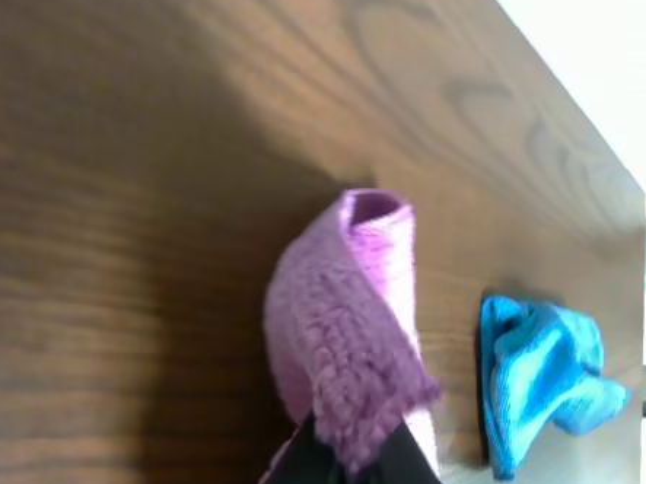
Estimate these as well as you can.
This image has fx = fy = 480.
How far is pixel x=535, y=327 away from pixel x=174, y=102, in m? 0.274
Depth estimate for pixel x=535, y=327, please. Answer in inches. 12.7
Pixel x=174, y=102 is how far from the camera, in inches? 6.7
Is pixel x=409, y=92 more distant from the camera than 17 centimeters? yes
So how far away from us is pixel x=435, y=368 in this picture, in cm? 29.3
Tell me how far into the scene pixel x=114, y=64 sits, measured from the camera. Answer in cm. 15.5
